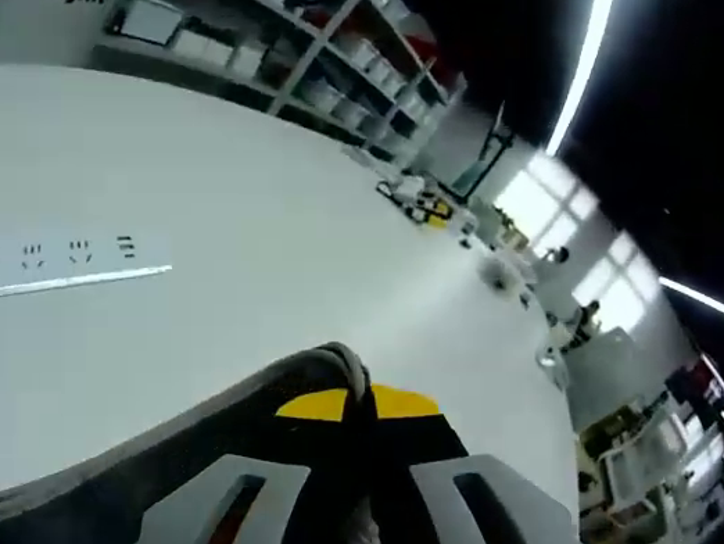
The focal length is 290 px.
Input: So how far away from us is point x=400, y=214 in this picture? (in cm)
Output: That's 77.8 cm.
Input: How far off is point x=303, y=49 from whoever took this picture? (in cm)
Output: The depth is 218.9 cm.
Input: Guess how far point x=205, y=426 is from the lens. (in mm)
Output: I'd estimate 126 mm.
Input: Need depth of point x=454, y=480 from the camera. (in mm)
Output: Maybe 56 mm.
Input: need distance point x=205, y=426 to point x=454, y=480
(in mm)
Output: Looks like 131 mm.
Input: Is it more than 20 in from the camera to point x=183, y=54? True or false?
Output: True
